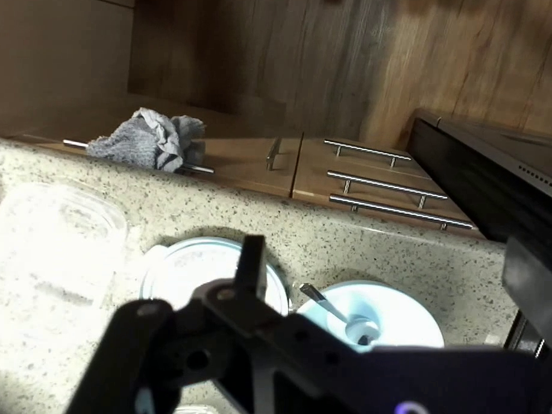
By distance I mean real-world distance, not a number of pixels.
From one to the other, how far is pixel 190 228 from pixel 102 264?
0.404 ft

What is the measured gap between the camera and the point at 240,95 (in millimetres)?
1334

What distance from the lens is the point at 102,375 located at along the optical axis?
8.9cm

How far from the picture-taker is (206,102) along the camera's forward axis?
4.408 feet

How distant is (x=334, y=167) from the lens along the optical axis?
2.888 feet

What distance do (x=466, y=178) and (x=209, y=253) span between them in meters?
0.52

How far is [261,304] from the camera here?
0.11 m

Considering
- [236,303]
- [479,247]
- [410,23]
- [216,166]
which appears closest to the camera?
[236,303]

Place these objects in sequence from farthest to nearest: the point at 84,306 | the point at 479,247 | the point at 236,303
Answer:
the point at 84,306, the point at 479,247, the point at 236,303

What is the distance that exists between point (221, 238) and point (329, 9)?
0.96 meters

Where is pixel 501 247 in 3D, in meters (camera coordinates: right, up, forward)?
(0.276, -0.050, 0.524)

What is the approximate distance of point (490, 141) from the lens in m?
0.80

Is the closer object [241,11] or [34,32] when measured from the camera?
[34,32]

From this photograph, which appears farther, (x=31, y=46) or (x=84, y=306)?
(x=31, y=46)

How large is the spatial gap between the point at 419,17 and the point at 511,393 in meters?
1.34

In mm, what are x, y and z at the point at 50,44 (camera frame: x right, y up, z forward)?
(-422, 305, 864)

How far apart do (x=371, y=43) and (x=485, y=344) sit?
0.96 m

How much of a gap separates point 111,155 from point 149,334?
1.744ft

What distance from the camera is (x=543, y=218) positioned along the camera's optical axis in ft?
1.74

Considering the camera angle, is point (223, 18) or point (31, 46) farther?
point (223, 18)

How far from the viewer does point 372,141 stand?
1345 millimetres

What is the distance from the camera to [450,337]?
0.56 metres

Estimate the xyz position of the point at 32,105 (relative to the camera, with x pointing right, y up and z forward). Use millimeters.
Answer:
(-444, 186, 843)
